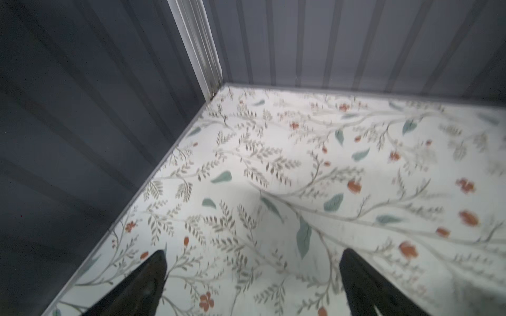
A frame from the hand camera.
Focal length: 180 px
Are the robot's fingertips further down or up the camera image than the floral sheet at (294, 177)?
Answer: In the camera image, the robot's fingertips appear further down.
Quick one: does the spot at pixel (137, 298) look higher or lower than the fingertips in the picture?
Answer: The spot at pixel (137, 298) is lower in the picture.
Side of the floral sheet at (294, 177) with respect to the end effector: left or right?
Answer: right
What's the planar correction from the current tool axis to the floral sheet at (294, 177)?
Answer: It's 5.8 cm right and 4.1 cm down.
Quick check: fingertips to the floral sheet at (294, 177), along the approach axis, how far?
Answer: Close to 14.2 cm.
